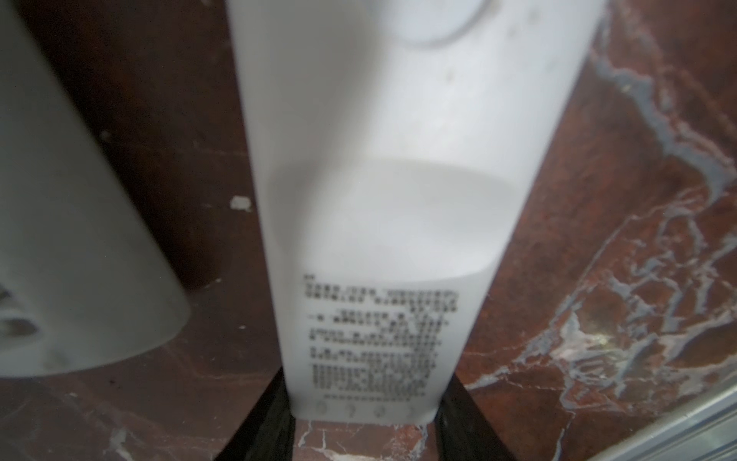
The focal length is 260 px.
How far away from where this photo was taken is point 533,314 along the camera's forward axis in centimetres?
8.1

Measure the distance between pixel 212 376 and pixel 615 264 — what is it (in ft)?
0.46

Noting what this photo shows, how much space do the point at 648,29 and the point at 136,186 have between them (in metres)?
0.11

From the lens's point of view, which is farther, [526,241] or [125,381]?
[125,381]

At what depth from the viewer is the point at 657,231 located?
6.6cm

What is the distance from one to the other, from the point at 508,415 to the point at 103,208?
15.2 centimetres

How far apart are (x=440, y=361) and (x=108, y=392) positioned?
136mm

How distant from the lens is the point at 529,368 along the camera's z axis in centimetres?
9.5

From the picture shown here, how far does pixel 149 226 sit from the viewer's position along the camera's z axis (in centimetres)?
6.7

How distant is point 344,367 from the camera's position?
0.214 feet

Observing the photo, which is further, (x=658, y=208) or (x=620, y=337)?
(x=620, y=337)

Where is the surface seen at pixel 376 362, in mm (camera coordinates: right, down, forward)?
(2, 30, 64)

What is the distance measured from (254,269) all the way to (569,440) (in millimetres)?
159

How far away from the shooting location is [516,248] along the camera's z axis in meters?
0.07

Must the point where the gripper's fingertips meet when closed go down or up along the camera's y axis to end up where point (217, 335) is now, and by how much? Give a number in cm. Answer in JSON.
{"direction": "up", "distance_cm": 1.7}

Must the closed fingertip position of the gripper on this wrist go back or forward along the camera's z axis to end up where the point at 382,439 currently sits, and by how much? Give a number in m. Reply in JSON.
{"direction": "forward", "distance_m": 0.030}

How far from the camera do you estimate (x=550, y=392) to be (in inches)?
4.04

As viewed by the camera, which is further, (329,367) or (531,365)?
(531,365)

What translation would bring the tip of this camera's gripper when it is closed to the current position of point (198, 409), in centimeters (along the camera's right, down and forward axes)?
(-7.3, 2.2, 1.9)

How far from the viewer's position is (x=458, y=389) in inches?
2.82

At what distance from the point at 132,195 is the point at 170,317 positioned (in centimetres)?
3.0

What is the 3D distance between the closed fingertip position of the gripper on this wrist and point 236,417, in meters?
0.07

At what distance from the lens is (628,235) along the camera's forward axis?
2.62 inches

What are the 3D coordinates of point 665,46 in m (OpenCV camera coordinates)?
(0.054, -0.031, 0.047)

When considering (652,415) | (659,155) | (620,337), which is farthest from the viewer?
(652,415)

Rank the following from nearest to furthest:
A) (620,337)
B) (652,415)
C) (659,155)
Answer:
(659,155) → (620,337) → (652,415)

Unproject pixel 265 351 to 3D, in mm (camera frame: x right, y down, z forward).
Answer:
(-36, 40, 92)
